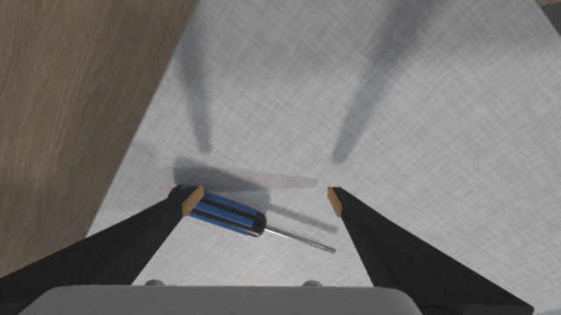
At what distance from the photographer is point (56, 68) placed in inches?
29.37

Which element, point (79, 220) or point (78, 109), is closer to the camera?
point (78, 109)

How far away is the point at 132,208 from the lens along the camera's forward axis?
17.1 cm

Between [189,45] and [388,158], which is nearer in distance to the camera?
[189,45]

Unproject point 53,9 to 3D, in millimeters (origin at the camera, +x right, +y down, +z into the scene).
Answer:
(-732, -480, 669)

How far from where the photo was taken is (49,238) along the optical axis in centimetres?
111.4

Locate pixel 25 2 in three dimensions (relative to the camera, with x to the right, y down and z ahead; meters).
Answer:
(-0.817, -0.499, 0.665)

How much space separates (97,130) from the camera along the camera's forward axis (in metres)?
0.840

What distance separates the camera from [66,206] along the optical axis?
39.90 inches

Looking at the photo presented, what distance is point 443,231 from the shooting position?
16.6cm

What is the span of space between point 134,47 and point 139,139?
0.778 metres

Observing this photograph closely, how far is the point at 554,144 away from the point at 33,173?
1.531 m

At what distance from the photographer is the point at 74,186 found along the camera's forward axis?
37.90 inches

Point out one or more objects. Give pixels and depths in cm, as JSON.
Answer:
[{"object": "screwdriver", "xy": [239, 219], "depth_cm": 14.8}]

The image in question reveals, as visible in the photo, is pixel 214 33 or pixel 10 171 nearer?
pixel 214 33

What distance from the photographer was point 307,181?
15.3cm

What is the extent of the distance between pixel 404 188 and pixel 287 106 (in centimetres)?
10.5

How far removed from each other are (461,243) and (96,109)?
1.099 m
